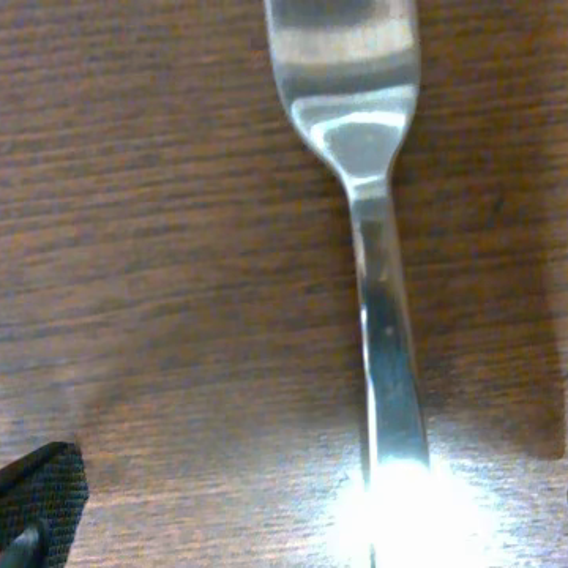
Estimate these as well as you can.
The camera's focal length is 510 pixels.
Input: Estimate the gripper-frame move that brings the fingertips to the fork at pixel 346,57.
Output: right 0.4 cm, up 7.0 cm, forward 2.2 cm
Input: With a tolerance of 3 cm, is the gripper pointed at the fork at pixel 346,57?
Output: no
